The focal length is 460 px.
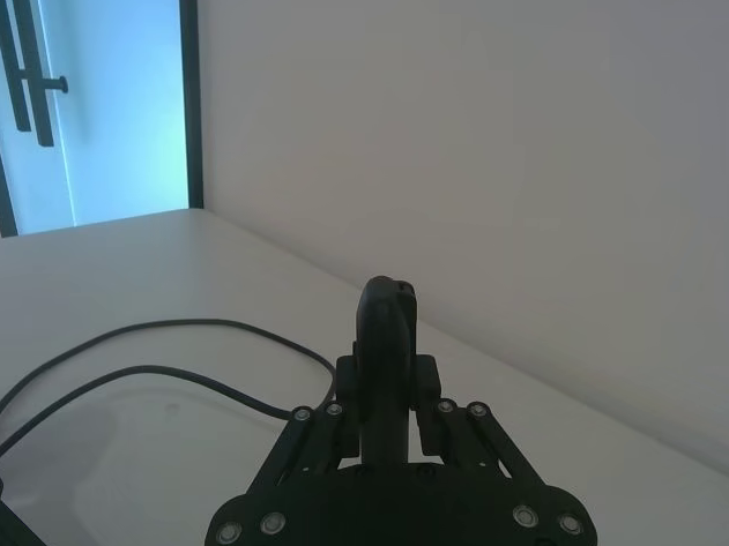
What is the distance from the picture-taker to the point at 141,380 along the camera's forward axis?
307 millimetres

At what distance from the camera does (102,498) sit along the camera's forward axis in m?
0.235

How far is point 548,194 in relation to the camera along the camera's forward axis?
14.46 inches

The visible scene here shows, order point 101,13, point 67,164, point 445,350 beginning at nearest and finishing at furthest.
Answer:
1. point 445,350
2. point 101,13
3. point 67,164

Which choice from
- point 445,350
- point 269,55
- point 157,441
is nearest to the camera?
point 157,441

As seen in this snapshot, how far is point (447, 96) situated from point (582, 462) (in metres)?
0.311

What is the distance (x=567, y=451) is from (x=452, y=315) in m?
0.189

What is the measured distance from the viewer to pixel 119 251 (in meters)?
0.513

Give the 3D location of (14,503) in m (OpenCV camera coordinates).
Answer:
(-0.180, 0.119, 0.232)

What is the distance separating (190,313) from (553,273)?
1.036ft

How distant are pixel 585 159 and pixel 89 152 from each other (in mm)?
1362

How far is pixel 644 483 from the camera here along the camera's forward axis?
0.272 m

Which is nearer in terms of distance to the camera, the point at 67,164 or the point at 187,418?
the point at 187,418

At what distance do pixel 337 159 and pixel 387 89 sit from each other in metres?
0.104

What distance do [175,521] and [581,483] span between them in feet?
0.740

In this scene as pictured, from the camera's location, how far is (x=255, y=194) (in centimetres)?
66.0

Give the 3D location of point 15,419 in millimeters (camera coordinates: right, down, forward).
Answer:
(-218, 92, 281)

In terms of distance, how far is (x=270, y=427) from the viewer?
27.3 cm

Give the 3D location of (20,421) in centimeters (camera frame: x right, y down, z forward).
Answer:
(-21.4, 9.3, 27.9)

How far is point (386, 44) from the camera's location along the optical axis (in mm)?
441

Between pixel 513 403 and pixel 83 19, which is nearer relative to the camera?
pixel 513 403

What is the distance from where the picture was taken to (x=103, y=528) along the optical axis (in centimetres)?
22.3

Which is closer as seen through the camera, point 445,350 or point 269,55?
point 445,350
